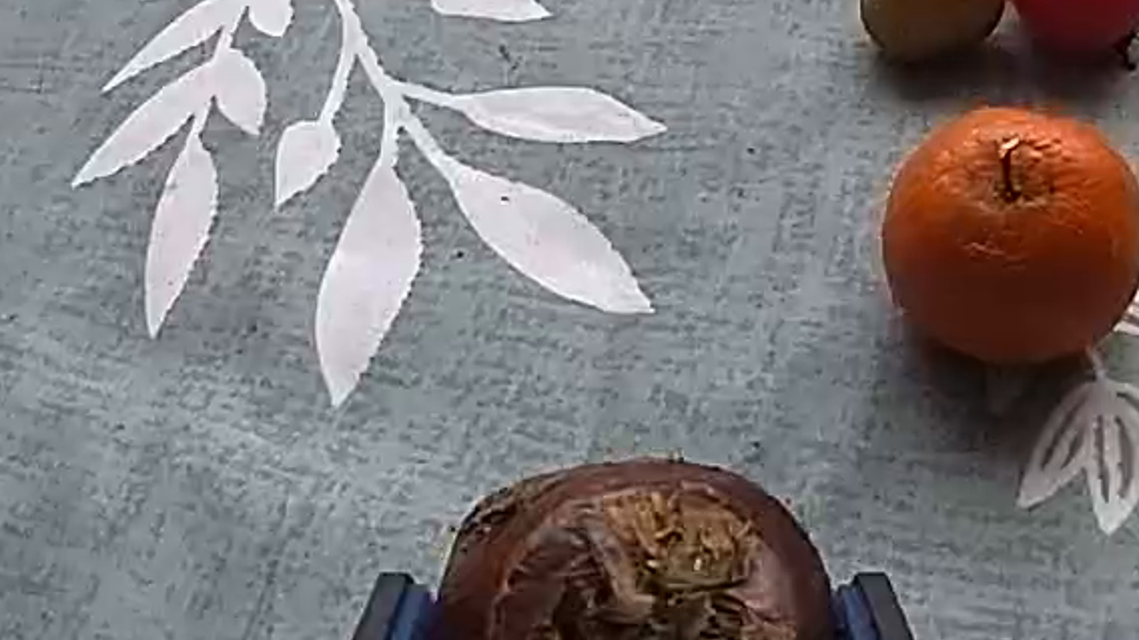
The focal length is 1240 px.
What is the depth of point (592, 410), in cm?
18.9
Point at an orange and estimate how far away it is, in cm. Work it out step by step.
Position in the image: (1019, 213)
Edges: (1015, 109), (1015, 364)
Apparent size = 364 - 109 = 255 px
Real size: about 3.7 cm
Distance from the camera = focal length * real size / apparent size = 1240 * 3.7 / 255 = 18.0 cm
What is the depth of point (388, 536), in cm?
17.6
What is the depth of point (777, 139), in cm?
22.1
